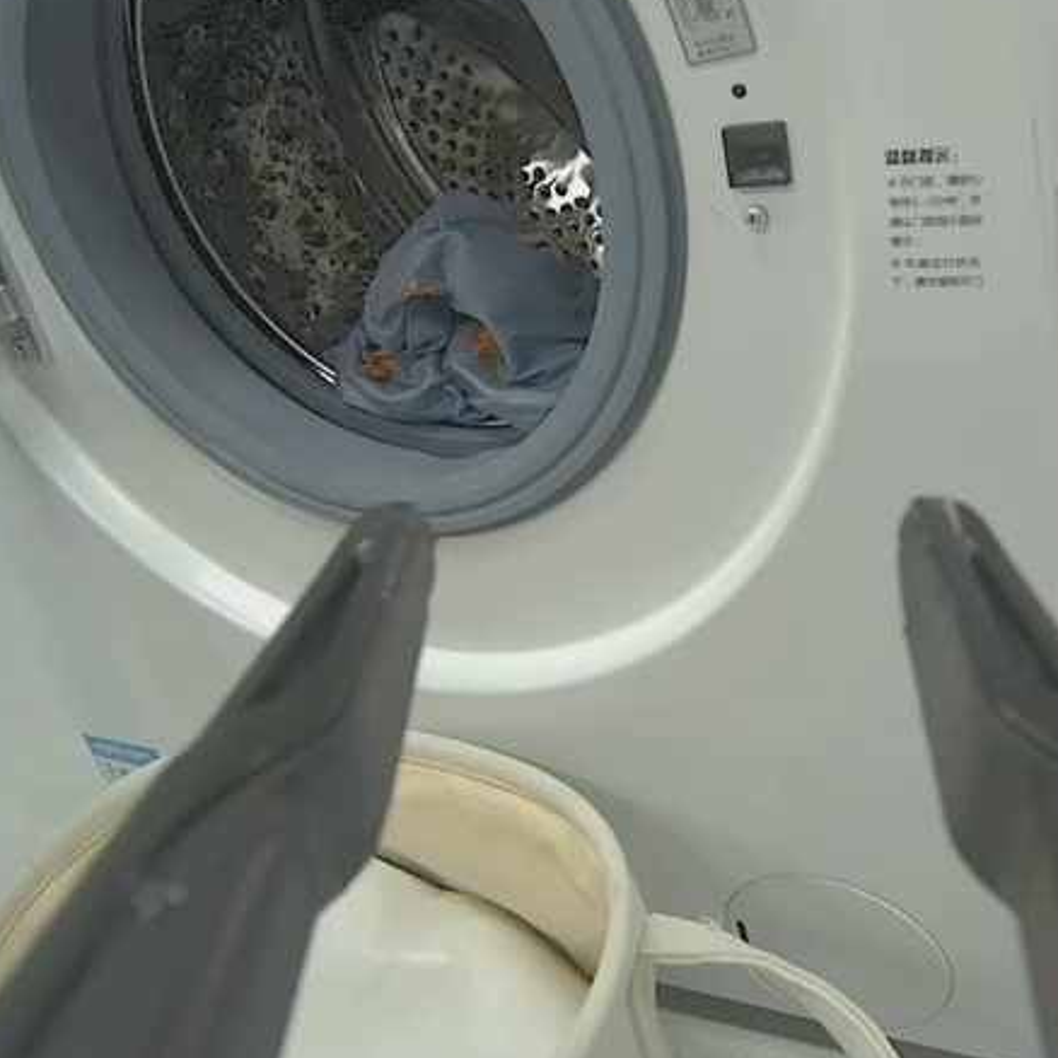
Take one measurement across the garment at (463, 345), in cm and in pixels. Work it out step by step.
True size ≈ 11.3 cm
Opposite edges: (428, 424), (516, 228)
Size in pixels = √((516 − 428)² + (424 − 228)²) = 215 px
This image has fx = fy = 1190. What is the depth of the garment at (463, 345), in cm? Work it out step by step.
Distance = focal length × true size ÷ size in pixels = 1190 × 11.3 ÷ 215 = 62.5 cm
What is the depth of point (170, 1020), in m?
0.06
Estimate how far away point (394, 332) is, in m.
0.60
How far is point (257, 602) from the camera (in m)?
0.63
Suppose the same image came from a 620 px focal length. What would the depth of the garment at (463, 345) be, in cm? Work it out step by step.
Distance = focal length × true size ÷ size in pixels = 620 × 11.3 ÷ 215 = 32.6 cm
